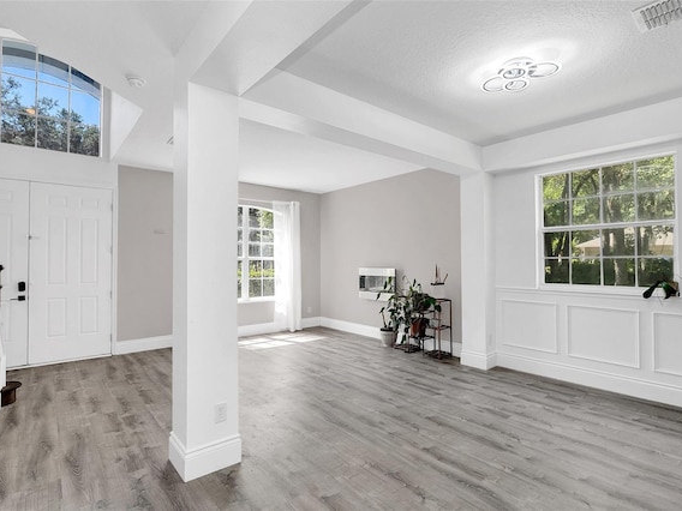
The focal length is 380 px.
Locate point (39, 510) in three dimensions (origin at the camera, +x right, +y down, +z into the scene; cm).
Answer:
(-161, 136, 210)

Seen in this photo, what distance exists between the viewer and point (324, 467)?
2.49 meters

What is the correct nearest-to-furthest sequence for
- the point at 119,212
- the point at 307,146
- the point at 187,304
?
the point at 187,304 < the point at 307,146 < the point at 119,212

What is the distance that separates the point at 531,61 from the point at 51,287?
584cm

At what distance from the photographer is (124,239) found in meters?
5.57

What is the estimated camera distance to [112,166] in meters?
5.47

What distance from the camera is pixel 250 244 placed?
282 inches

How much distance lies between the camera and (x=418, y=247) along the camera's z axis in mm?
5936

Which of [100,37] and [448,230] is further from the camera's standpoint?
[448,230]

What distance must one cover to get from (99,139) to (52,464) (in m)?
4.42

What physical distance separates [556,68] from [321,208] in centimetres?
550

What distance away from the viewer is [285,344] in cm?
617

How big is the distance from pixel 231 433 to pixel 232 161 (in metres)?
1.78

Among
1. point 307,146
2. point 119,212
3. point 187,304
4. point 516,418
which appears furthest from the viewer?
point 119,212

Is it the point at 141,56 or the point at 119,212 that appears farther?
the point at 119,212

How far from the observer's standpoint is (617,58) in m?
2.63

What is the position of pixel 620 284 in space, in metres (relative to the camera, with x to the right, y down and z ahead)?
(2.91, 0.31, 3.92)

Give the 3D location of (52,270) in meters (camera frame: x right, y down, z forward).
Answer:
(-3.69, 0.19, 5.04)

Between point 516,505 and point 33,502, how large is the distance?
105 inches

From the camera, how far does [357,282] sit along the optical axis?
7010 millimetres

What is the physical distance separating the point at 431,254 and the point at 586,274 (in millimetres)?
2068

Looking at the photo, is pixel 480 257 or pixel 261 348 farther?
pixel 261 348

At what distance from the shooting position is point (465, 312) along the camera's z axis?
4947 mm
